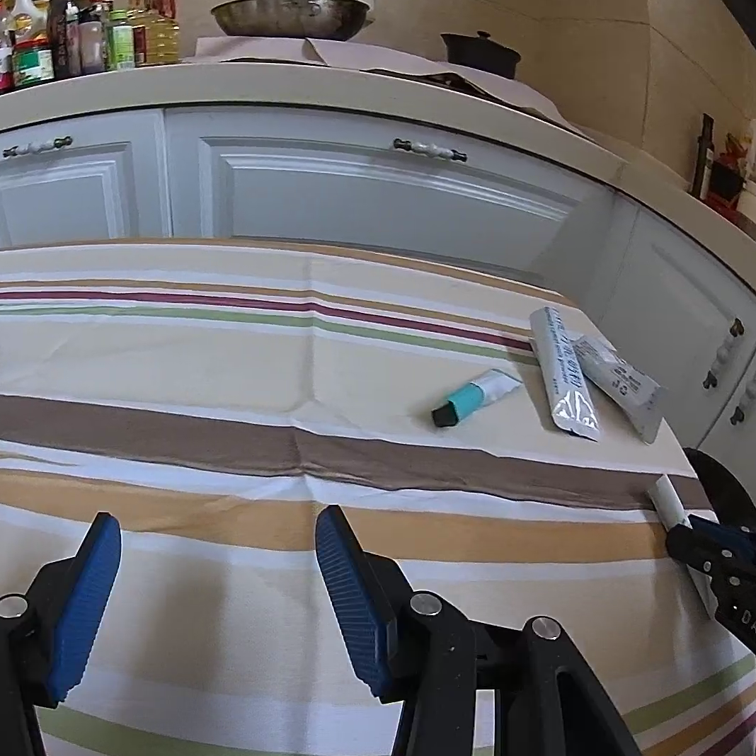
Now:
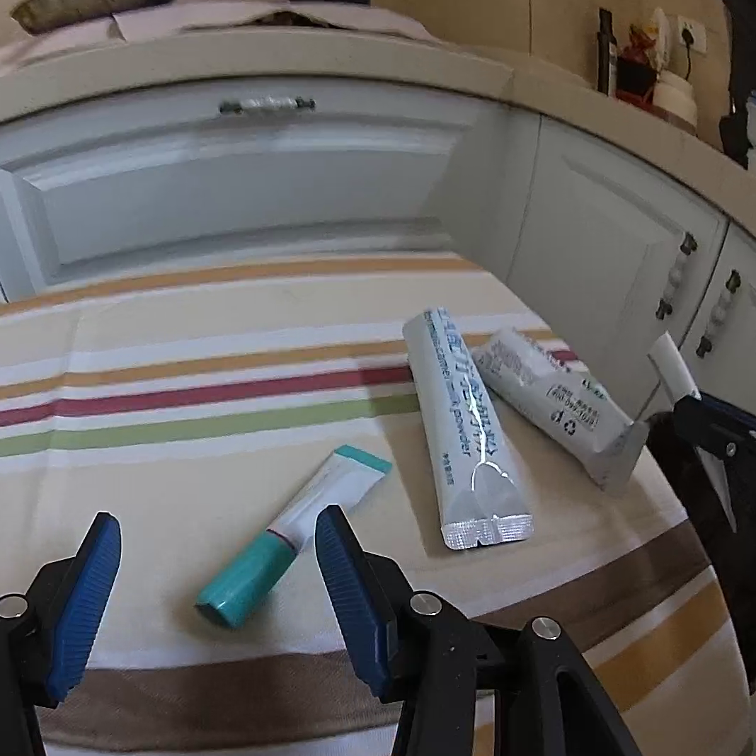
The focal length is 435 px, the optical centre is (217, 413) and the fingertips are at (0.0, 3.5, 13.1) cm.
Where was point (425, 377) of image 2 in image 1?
[543, 344]
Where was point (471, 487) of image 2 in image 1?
[568, 401]
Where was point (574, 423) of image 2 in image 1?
[626, 388]
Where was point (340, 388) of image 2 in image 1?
[489, 342]
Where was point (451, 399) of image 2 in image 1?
[558, 354]
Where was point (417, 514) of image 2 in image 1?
[537, 408]
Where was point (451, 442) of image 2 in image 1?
[558, 375]
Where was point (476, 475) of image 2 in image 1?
[571, 396]
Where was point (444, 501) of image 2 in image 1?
[554, 403]
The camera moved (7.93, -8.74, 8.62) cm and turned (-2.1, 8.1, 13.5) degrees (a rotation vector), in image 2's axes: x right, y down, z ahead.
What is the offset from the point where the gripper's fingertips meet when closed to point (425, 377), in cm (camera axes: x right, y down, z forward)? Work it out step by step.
In image 1: (543, 344)
Lens distortion: too large to triangulate
Depth ~ 16.6 cm
Right of the camera ~ 8.7 cm
Down from the camera ~ -1.5 cm
From the fingertips = (right, down, depth) - fingertips = (8.7, -1.5, 16.6) - (0.0, 3.5, 13.1) = (8.7, -5.0, 3.5) cm
Would the fingertips close on that exact spot? no
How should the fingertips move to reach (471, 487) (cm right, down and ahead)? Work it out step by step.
In image 1: (568, 401)
Lens distortion: too large to triangulate
Depth ~ 13.6 cm
Right of the camera ~ 9.2 cm
Down from the camera ~ 2.7 cm
From the fingertips = (right, down, depth) - fingertips = (9.2, 2.7, 13.6) - (0.0, 3.5, 13.1) = (9.2, -0.8, 0.5) cm
Would the fingertips close on that exact spot? no
